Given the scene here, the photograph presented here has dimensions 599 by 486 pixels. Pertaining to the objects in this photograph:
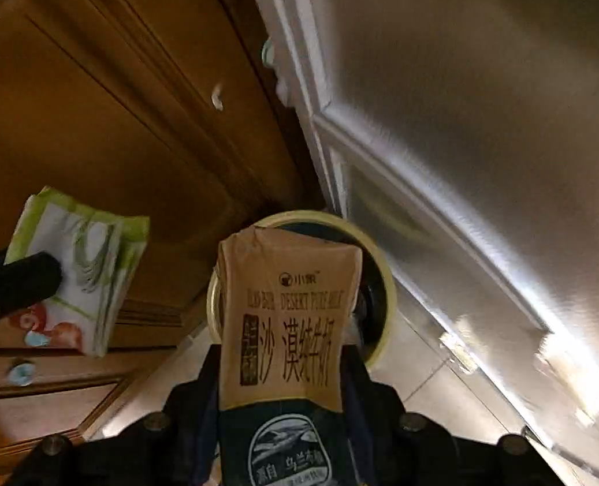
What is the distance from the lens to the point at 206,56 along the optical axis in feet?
0.723

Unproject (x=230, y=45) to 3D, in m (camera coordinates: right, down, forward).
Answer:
(-0.049, -0.146, 0.227)

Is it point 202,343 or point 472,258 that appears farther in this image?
point 202,343

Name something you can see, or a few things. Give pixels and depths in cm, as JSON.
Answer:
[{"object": "bin", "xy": [388, 292], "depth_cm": 39.1}]

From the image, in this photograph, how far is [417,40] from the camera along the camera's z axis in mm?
128

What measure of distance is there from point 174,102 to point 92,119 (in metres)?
0.065

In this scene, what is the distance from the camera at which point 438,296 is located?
0.418 meters

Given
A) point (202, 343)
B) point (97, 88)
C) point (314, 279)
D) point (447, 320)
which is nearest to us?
point (314, 279)

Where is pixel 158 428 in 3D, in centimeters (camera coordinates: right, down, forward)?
(-3.2, 4.2, 6.7)

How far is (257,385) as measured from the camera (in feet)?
0.306

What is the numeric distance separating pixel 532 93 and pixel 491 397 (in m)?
0.598

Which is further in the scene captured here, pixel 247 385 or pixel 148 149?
pixel 148 149

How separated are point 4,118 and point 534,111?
0.256 metres

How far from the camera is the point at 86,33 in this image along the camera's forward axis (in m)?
0.143

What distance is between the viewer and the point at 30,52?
0.125 m

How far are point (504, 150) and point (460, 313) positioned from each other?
28.0cm

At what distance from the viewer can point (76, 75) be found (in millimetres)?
159

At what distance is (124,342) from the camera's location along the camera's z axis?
0.439m
